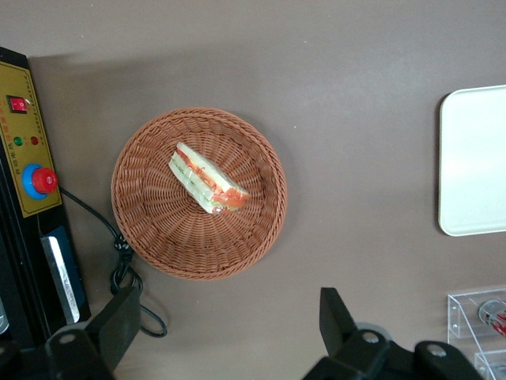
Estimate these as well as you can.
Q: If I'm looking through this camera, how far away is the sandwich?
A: Roughly 453 mm.
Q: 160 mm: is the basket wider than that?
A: Yes.
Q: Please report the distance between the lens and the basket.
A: Roughly 560 mm.
